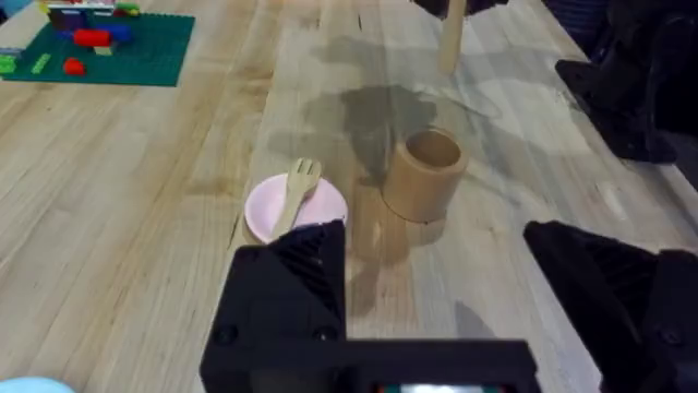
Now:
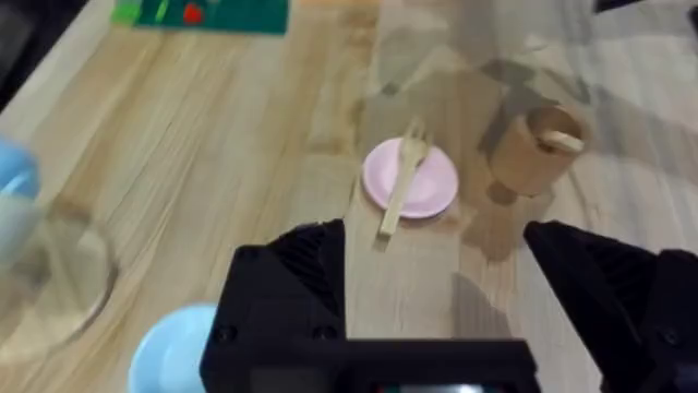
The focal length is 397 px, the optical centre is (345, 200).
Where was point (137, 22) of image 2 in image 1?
[10, 75]
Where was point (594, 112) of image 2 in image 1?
[480, 141]
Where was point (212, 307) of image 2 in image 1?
[35, 373]
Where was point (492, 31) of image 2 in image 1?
[383, 80]
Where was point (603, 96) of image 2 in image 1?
[489, 131]
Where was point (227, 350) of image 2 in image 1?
on the gripper
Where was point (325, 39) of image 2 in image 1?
[217, 90]
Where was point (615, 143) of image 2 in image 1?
[504, 171]
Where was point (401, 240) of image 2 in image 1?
hidden
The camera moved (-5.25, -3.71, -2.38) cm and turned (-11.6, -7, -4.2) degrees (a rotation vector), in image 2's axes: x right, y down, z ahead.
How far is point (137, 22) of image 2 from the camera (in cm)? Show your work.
Match in image 1: (10, 75)
Lens distortion: small
With the camera's turn undone = (10, 75) rotated by (11.6, 7, 4.2) degrees = (73, -28)
Disparity in x = 73 - 137 = -64 px
Pixels from centre = 73 - 345 = -272 px
Depth = (focal length · move right - pixels from centre · move ahead) / disparity = (397 · (-5.25) - (-272) · (-2.38)) / (-64) = (-2084.25 - 647.36) / (-64) = -2731.61 / (-64) = 42.7 cm
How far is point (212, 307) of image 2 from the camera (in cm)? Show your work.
Match in image 1: (35, 373)
Lens distortion: small
With the camera's turn undone = (35, 373) rotated by (11.6, 7, 4.2) degrees = (113, 256)
Disparity in x = 113 - 212 = -99 px
Pixels from centre = 113 - 345 = -232 px
Depth = (focal length · move right - pixels from centre · move ahead) / disparity = (397 · (-5.25) - (-232) · (-2.38)) / (-99) = (-2084.25 - 552.16) / (-99) = -2636.41 / (-99) = 26.6 cm
